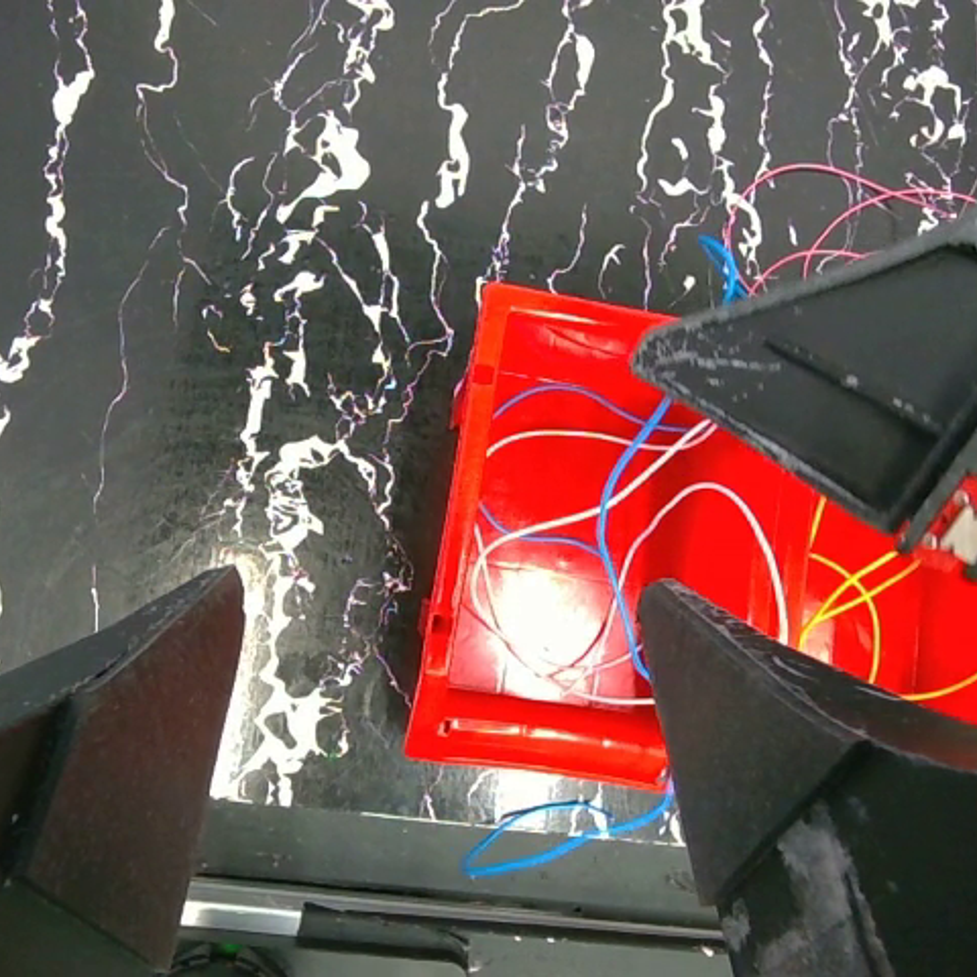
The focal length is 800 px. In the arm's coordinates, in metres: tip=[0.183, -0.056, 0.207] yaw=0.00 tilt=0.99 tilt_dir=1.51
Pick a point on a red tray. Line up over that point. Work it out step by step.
Red tray: at (487, 707)
Spot straight below the gripper: (408, 595)
Offset right in the image ≈ 0.032 m
Offset up in the image ≈ -0.044 m
Image right, in the arm's axes = (cos(yaw), sin(yaw)) = (cos(0.00), sin(0.00)) = (1.000, 0.000)
Image up, in the arm's axes = (-sin(yaw), cos(yaw)) = (0.000, 1.000)
Move = offset right * image right + offset up * image up = 0.032 * (1.000, 0.000) + (-0.044) * (0.000, 1.000) = (0.032, -0.044) m
Goal = tip + move = (0.183, -0.056) + (0.032, -0.044) = (0.215, -0.100) m
Length of the move = sqrt(0.032^2 + (-0.044)^2) = 0.054 m
Lined up before moving (within 0.02 m)? 0.054 >= 0.02, so no
